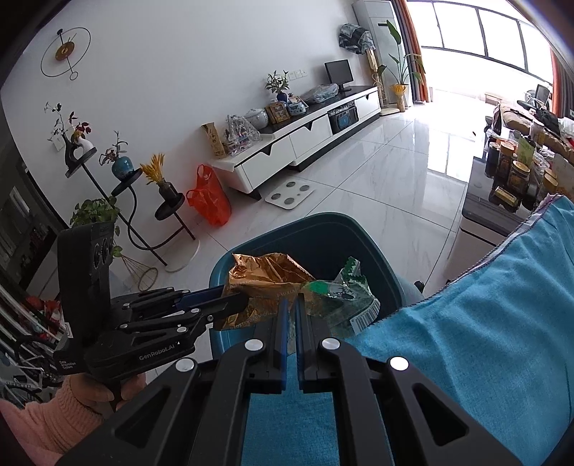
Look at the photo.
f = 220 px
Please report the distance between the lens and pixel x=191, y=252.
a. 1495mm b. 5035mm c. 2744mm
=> a
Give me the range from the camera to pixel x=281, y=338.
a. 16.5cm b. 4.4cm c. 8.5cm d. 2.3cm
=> c
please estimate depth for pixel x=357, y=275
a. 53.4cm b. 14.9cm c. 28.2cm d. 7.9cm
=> b
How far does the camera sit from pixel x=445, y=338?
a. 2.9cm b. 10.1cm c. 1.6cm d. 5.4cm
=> b
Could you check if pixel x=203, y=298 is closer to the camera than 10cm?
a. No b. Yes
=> a
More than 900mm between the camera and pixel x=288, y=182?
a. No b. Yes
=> b
